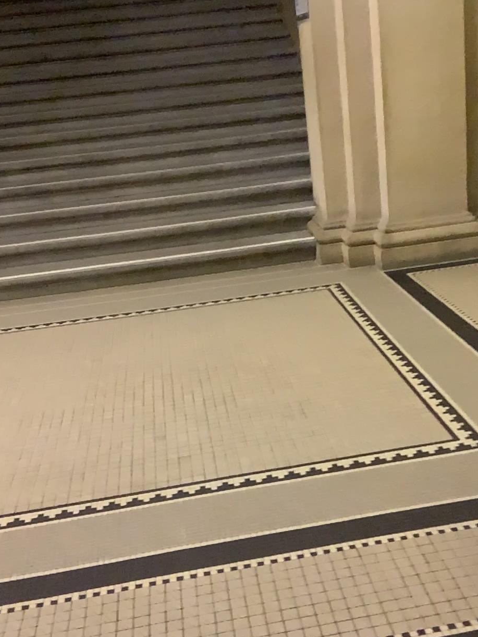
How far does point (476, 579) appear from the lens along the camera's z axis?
221 cm

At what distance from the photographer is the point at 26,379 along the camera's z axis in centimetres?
418

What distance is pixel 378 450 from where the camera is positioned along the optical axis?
301 centimetres

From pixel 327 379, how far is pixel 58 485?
4.23ft

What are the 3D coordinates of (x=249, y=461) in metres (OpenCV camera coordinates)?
(0.04, 0.53, 3.06)

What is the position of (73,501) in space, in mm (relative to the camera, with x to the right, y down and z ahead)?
(-581, 643, 2939)

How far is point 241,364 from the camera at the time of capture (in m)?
4.04

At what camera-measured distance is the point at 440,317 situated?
14.3 feet

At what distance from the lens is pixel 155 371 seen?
409cm

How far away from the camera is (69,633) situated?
222 centimetres

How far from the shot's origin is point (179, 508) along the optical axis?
2802 mm

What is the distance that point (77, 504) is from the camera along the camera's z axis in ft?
9.54

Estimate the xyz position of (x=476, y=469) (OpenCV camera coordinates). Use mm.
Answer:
(810, 517, 2781)

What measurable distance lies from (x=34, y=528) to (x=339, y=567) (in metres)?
1.06
